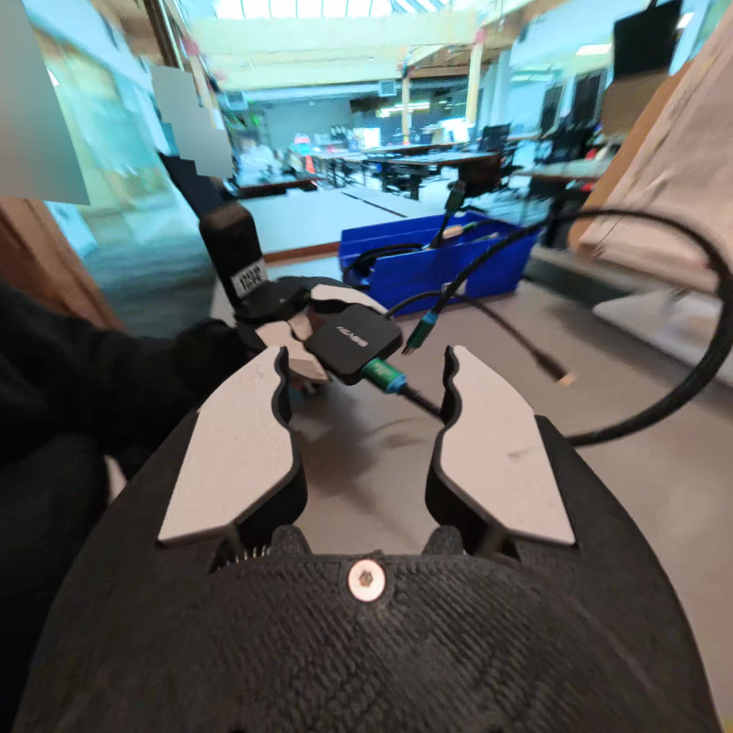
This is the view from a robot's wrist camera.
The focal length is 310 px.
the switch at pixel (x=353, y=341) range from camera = 9.4 in
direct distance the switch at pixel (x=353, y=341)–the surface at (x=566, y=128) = 123.3 in
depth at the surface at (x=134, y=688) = 1.6 in
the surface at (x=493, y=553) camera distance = 2.5 in
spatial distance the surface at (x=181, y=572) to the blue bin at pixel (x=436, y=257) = 18.5 in
